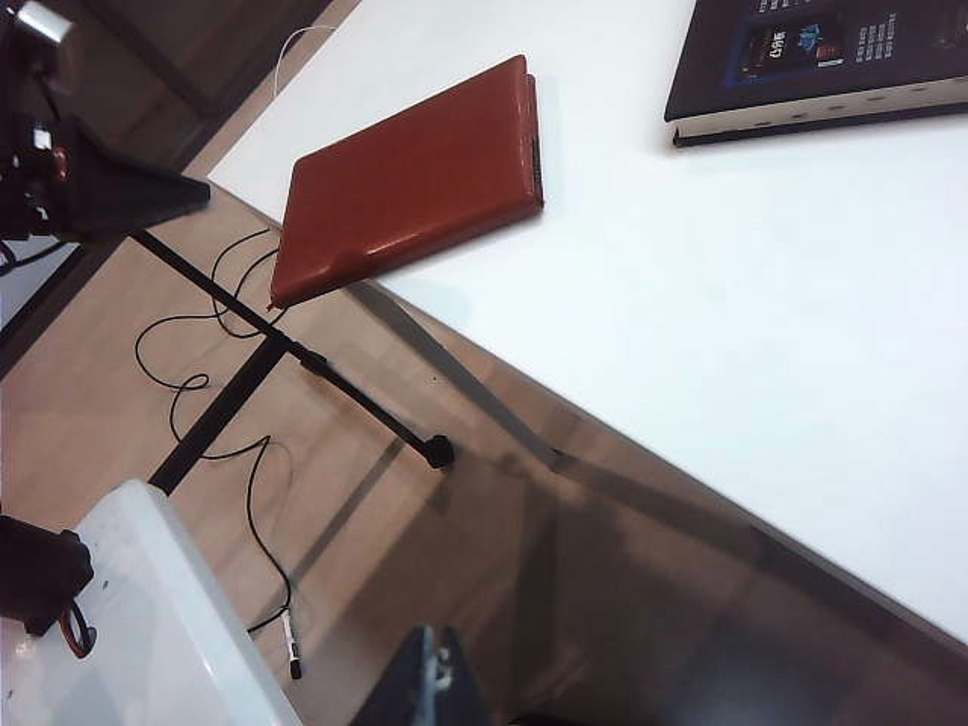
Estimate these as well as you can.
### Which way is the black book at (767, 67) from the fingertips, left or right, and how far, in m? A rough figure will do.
Right: 0.15 m.

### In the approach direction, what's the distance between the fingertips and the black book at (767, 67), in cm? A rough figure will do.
Approx. 35 cm.

